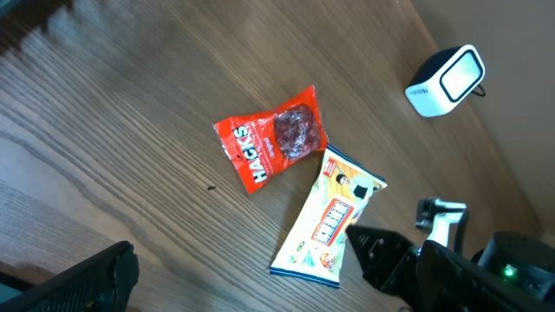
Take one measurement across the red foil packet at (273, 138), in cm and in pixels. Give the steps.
Actual span ≈ 15.2 cm
Opposite edges: (230, 160), (319, 115)
Span in pixels = √((319 − 230)² + (160 − 115)²) = 100 px
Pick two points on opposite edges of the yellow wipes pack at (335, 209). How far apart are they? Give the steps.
Actual span ≈ 22.5 cm
Opposite edges: (304, 278), (357, 163)
Span in pixels = √((357 − 304)² + (278 − 163)²) = 127 px
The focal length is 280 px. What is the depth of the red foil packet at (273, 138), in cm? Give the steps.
Depth = focal length × actual span / span in pixels = 280 × 15.2 / 100 = 42.6 cm
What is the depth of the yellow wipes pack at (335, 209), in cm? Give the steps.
Depth = focal length × actual span / span in pixels = 280 × 22.5 / 127 = 49.6 cm
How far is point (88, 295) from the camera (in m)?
0.072
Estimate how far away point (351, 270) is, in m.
0.549
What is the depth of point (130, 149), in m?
0.360
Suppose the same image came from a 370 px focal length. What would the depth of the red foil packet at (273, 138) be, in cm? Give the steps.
Depth = focal length × actual span / span in pixels = 370 × 15.2 / 100 = 56.2 cm
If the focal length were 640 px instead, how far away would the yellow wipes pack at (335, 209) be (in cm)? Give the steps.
Depth = focal length × actual span / span in pixels = 640 × 22.5 / 127 = 113.4 cm
